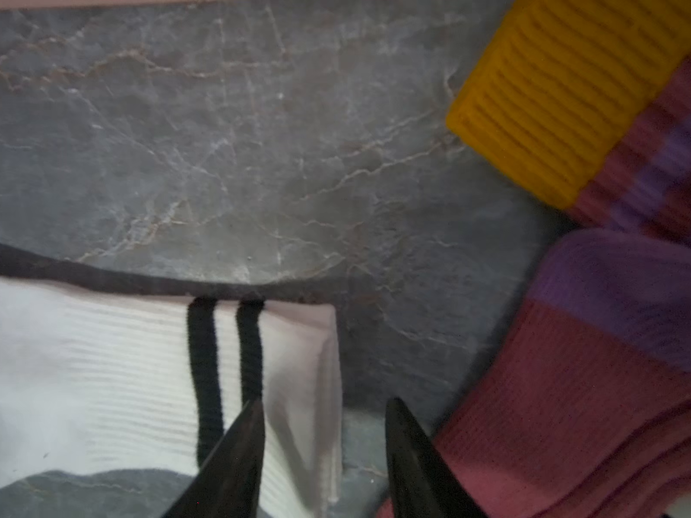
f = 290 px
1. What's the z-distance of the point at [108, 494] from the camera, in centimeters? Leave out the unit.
13.3
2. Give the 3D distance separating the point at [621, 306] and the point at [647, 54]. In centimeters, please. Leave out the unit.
6.1
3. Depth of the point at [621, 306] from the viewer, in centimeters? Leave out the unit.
8.9
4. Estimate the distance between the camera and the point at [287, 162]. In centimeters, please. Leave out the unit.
9.3
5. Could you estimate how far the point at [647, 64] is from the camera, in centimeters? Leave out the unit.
7.6
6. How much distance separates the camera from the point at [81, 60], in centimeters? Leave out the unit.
9.0
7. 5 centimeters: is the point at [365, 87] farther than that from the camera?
Yes
